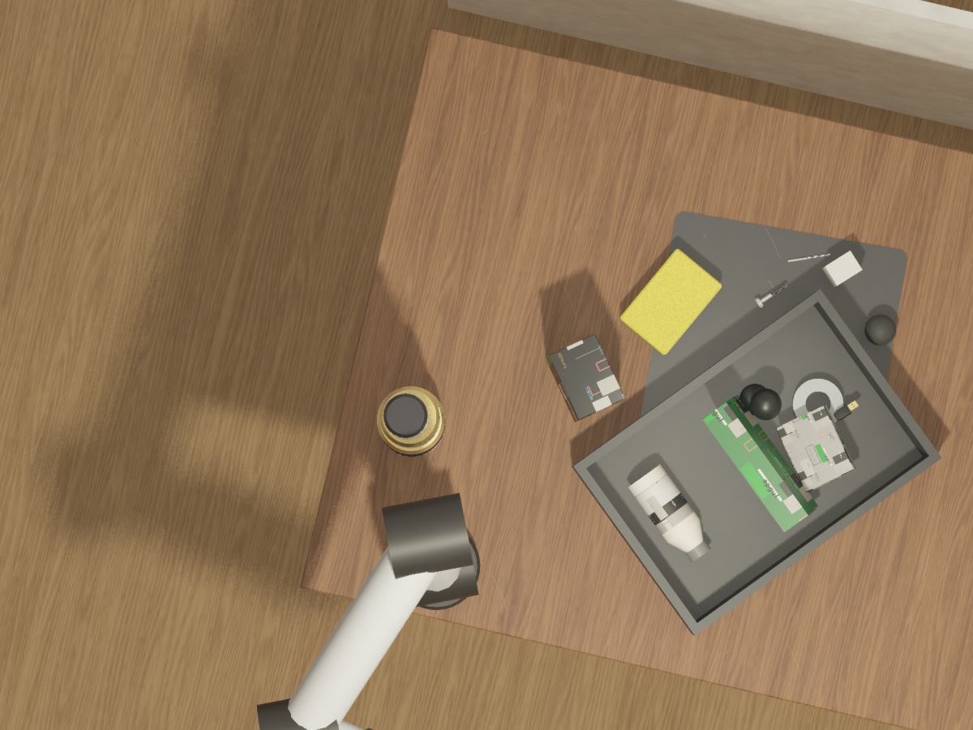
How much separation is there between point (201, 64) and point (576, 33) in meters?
0.556

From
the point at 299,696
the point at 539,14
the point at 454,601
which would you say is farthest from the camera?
the point at 539,14

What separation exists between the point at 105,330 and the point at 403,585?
1.403m

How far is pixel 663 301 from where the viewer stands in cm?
503.4

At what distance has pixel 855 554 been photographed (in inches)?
199.21

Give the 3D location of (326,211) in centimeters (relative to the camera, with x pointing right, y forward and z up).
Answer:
(-23.7, 590.4, 22.7)

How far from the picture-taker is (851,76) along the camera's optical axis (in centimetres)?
562.9

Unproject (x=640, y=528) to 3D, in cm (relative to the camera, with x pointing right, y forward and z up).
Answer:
(19.4, 505.5, -20.7)

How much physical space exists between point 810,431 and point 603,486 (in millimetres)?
271

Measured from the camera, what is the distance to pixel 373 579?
4631mm

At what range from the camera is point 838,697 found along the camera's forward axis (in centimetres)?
505.4

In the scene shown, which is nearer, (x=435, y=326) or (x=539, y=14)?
(x=435, y=326)

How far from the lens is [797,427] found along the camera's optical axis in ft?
16.447

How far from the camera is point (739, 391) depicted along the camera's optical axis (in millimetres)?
5061

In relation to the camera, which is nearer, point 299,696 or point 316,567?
point 299,696

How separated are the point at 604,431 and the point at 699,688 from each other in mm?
925

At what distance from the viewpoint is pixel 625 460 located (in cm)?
505.7

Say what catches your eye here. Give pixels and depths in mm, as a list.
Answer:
- box [585, 378]: 4903 mm
- can [405, 416]: 4747 mm
